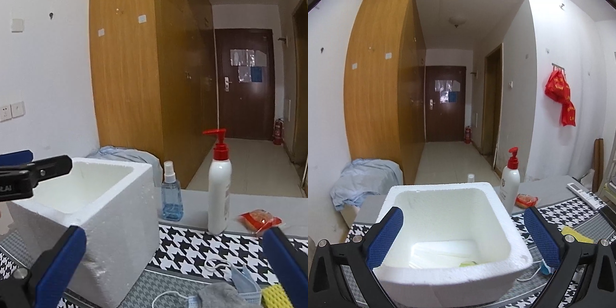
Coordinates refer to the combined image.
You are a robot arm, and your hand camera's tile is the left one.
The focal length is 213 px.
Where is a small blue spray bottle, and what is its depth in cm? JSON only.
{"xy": [171, 197], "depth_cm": 43.8}
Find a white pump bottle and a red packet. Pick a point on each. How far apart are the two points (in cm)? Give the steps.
White pump bottle: at (219, 187), depth ≈ 35.9 cm
Red packet: at (260, 218), depth ≈ 39.1 cm
Gap in the image plane ≈ 11.6 cm
Depth gap = 39.1 - 35.9 = 3.2 cm
Total distance = √(gap in the image plane² + depth gap²) = √(11.6² + 3.2²) = 12.0 cm
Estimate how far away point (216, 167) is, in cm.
35.9
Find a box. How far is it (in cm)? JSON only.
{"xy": [117, 225], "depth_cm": 24.6}
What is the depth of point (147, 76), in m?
1.362
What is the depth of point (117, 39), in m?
1.321
